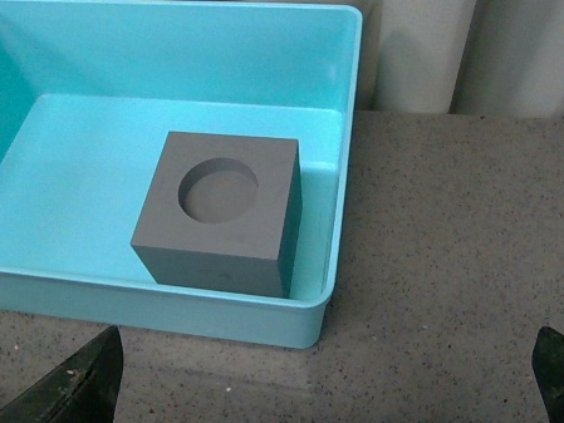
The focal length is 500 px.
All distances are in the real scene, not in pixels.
Measured point to point, the point at 369,264 and the point at 488,3 are 22.1 cm apart.
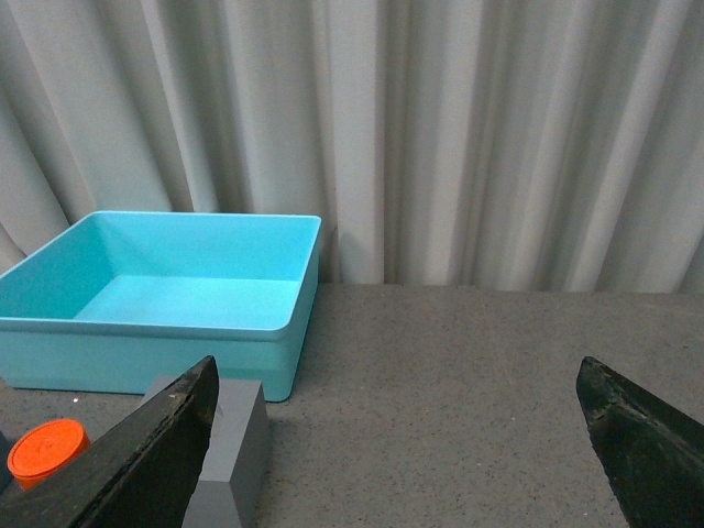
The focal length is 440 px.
Measured point to point, the point at 240,339 and the point at 481,134 are 38.3 cm apart.
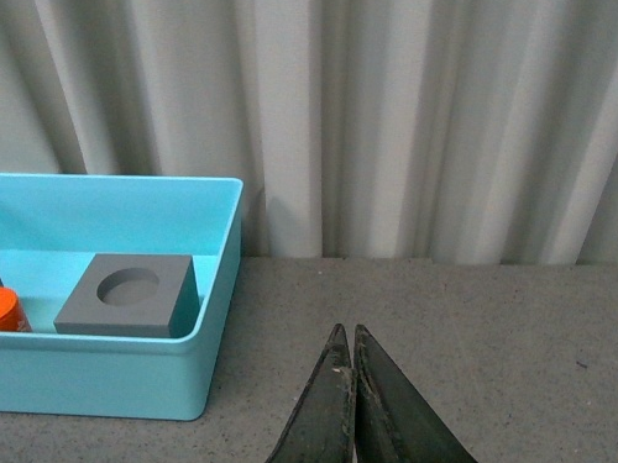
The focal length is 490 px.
Measured point to point, the point at 455,305 and the point at 271,173 are 23.9 cm apart.
